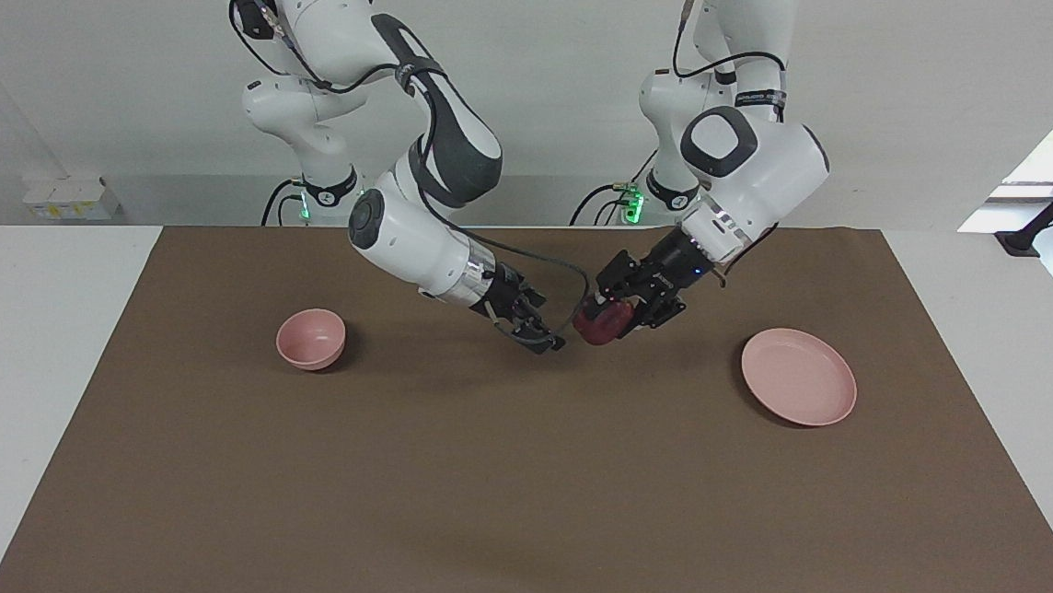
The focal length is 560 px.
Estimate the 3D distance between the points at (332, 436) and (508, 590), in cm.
37.7
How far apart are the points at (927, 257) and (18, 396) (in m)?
1.787
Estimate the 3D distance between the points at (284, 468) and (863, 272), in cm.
119.1
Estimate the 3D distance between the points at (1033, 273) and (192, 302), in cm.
173.0
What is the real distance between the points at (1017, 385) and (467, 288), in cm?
105.0
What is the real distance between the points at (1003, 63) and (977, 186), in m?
0.518
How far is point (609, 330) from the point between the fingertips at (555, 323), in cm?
8.8
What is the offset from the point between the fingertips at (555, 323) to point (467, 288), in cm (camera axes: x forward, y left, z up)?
-14.6, 12.7, 4.2
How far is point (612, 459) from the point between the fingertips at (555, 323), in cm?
25.6
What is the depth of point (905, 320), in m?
1.104
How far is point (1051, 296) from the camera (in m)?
1.161
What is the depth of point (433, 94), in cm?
65.6
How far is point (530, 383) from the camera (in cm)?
101.1
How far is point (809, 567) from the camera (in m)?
0.829
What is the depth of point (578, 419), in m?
0.970
